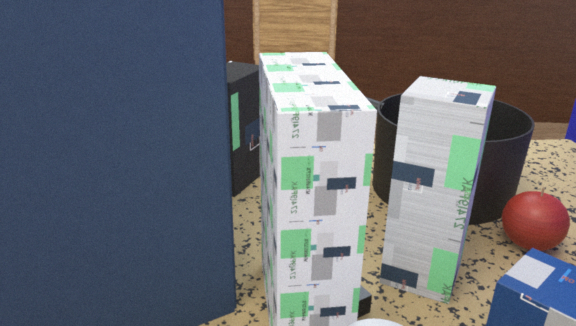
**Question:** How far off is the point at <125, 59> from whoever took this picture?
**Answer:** approximately 12.9 inches

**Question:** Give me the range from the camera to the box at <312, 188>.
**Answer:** approximately 12.5 inches

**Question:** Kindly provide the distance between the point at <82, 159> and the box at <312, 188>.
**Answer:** approximately 6.4 inches

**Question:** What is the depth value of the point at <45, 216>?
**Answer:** approximately 13.4 inches

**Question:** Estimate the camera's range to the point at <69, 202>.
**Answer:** approximately 13.6 inches

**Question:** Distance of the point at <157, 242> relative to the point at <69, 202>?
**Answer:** approximately 3.1 inches

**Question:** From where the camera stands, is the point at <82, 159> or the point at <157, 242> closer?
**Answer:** the point at <82, 159>

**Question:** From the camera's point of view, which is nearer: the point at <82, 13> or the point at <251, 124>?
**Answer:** the point at <82, 13>

